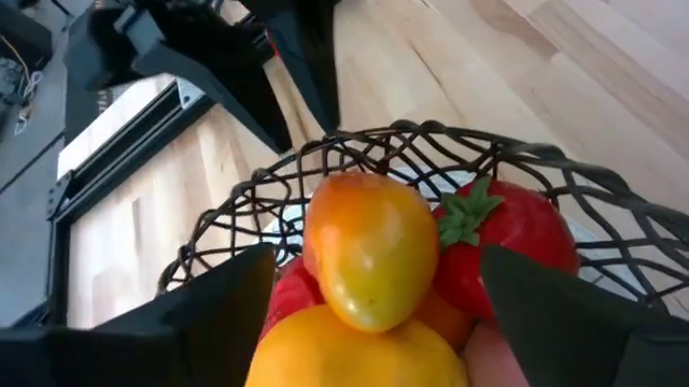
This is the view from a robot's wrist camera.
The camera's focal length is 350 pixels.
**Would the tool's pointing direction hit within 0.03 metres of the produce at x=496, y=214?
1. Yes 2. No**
2.

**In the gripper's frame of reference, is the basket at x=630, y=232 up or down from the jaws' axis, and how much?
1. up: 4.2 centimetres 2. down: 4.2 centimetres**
2.

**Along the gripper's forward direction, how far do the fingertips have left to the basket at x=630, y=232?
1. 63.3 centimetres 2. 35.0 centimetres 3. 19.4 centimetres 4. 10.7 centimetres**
4.

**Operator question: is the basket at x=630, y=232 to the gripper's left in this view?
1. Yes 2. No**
2.

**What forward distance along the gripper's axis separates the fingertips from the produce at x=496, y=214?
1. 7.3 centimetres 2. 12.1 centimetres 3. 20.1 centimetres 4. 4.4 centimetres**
4.

